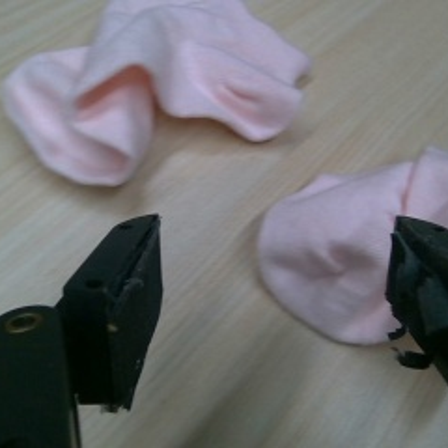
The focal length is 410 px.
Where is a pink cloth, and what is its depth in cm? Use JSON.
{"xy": [183, 55], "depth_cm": 16.5}
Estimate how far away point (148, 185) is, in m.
0.15
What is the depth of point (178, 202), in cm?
14.5
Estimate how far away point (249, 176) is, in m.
0.15
